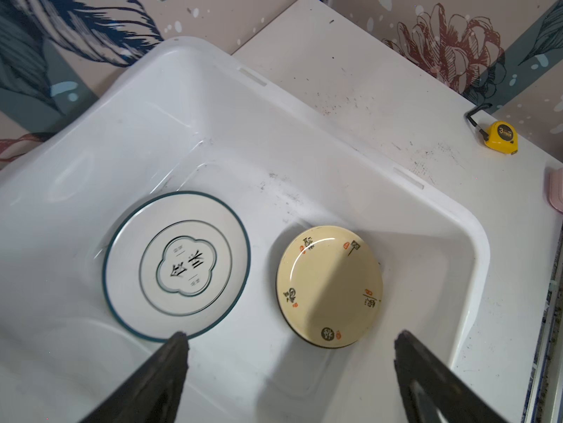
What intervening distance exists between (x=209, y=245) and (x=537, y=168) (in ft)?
2.15

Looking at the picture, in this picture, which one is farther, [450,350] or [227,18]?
[227,18]

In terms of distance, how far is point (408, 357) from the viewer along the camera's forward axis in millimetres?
84

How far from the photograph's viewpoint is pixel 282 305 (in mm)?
324

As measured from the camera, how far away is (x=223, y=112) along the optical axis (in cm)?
33.4

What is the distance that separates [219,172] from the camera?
39.2 cm

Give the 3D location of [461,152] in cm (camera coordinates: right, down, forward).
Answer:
(36.0, -10.9, 45.9)

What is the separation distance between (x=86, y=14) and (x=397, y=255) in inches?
19.03

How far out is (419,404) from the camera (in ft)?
0.26

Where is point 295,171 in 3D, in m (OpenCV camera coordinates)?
(0.021, -0.056, 0.349)

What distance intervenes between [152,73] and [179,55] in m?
0.04

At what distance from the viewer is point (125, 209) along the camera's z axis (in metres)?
0.34

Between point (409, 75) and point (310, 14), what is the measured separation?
26.1 centimetres

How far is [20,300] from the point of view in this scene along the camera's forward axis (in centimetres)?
21.7

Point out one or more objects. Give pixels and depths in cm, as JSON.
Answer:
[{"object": "black-rimmed white plate", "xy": [177, 265], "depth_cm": 32.7}, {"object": "plastic bin", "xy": [209, 109], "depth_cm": 34.3}]

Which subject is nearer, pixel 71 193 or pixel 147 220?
pixel 71 193

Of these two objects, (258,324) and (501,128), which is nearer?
(258,324)

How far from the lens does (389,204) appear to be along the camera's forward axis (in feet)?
0.94
